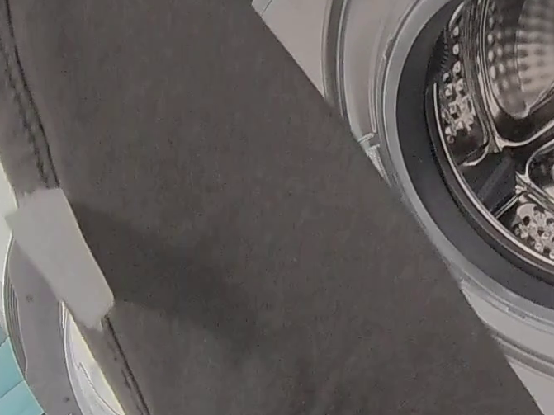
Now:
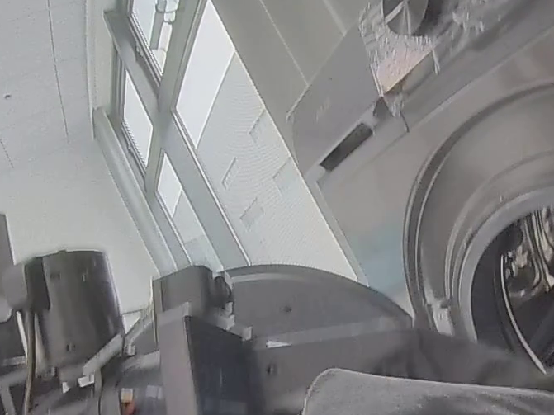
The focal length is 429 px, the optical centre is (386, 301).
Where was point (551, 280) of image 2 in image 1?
[500, 142]
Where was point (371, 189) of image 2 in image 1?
[286, 12]
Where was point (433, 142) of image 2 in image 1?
out of view
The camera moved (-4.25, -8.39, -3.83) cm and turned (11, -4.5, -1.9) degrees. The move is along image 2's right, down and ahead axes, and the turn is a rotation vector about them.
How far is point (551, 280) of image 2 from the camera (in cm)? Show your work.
Same point in image 1: (500, 142)
Lens distortion: too large to triangulate
Depth by eye ≈ 70.5 cm
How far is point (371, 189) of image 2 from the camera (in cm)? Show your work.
Same point in image 1: (286, 12)
Lens distortion: too large to triangulate
Depth by eye ≈ 46.5 cm
